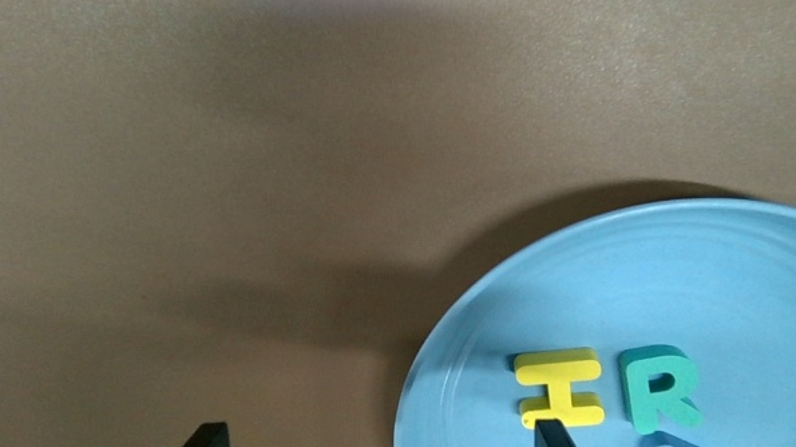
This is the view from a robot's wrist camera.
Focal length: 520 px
<question>Figure out whether the blue plate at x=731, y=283 lies left or right of the hand.</question>
<answer>Right.</answer>
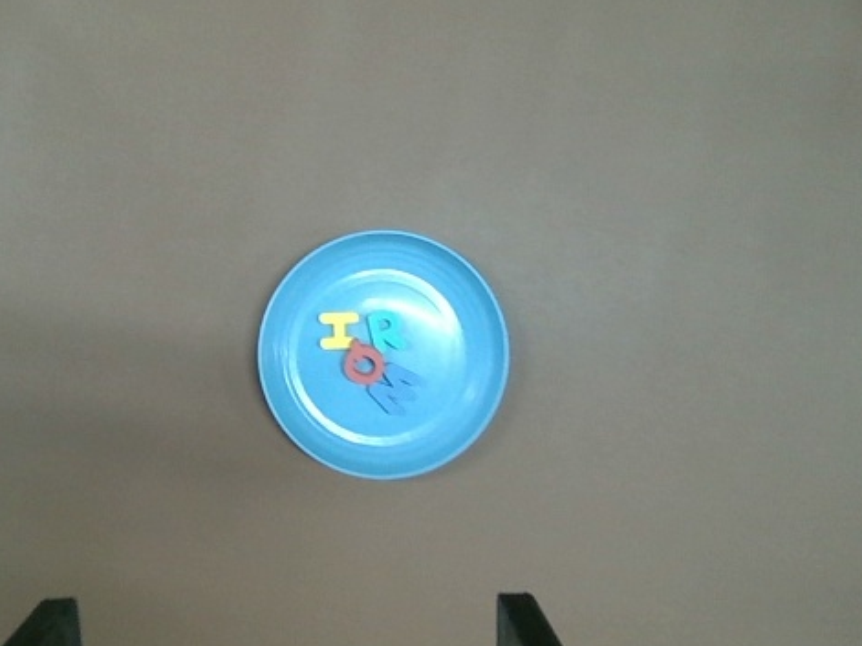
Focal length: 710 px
<question>Figure out whether the blue plate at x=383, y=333 lies left or right of the hand.</question>
<answer>Right.</answer>
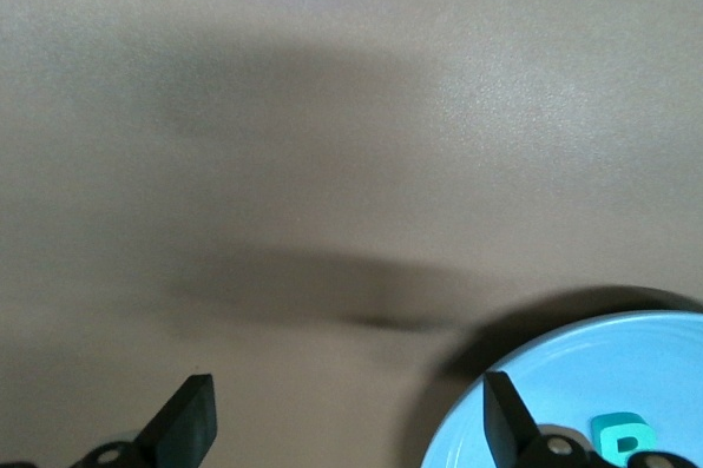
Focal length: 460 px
<question>Figure out whether the blue plate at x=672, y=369 lies left or right of the hand.</question>
<answer>Right.</answer>
